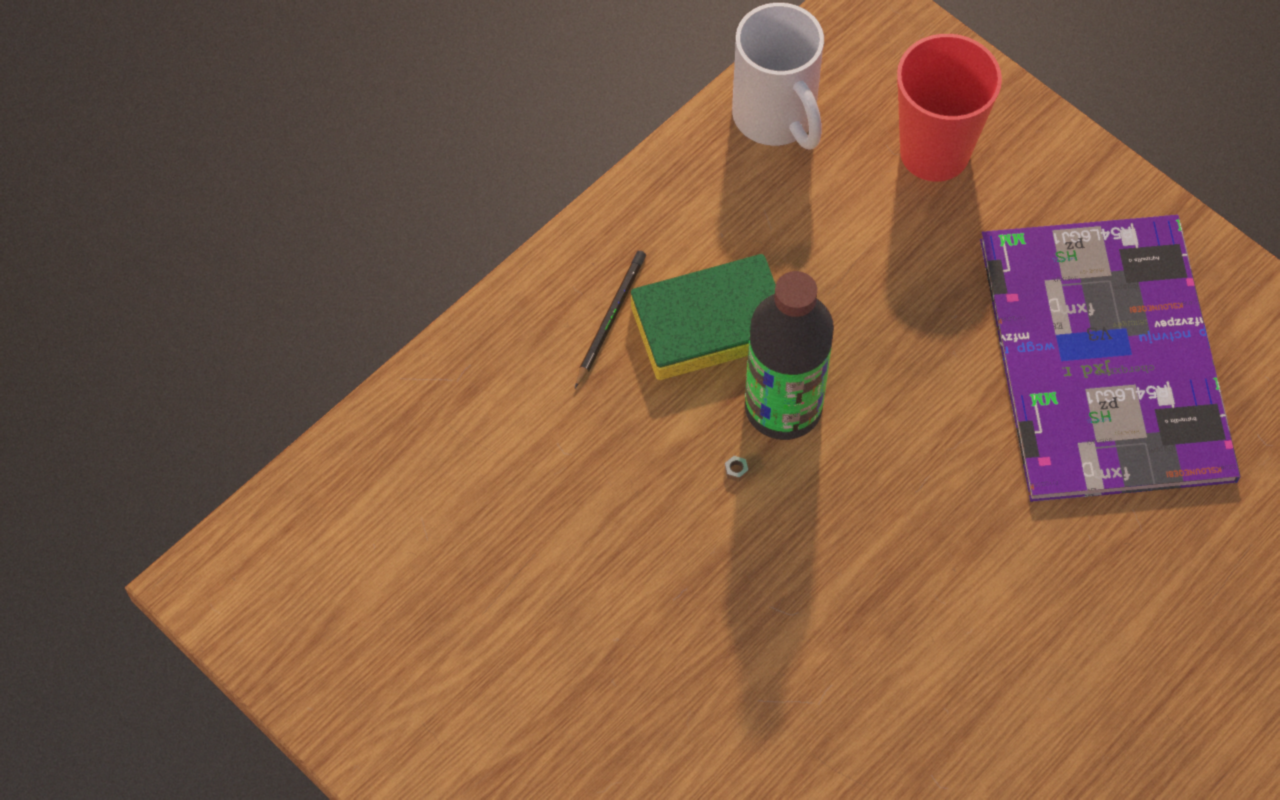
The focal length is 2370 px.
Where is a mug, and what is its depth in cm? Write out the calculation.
Pixel: (778, 94)
Edge pixels: (734, 74), (819, 76)
Size in pixels = √((819 - 734)² + (76 - 74)²) = 85 px
Actual size ≈ 6.8 cm
Distance = focal length · actual size / size in pixels = 2370 · 6.8 / 85 = 189.6 cm
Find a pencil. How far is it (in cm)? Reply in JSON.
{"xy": [610, 315], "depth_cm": 186.4}
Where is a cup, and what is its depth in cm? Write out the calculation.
Pixel: (944, 90)
Edge pixels: (908, 169), (966, 37)
Size in pixels = √((966 - 908)² + (169 - 37)²) = 144 px
Actual size ≈ 11.7 cm
Distance = focal length · actual size / size in pixels = 2370 · 11.7 / 144 = 192.6 cm
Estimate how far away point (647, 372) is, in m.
1.850
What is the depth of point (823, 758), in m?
1.705
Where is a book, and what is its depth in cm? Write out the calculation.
Pixel: (1107, 359)
Edge pixels: (1006, 377), (1207, 338)
Size in pixels = √((1207 - 1006)² + (377 - 338)²) = 205 px
Actual size ≈ 16.3 cm
Distance = focal length · actual size / size in pixels = 2370 · 16.3 / 205 = 188.4 cm
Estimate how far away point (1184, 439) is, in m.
1.808
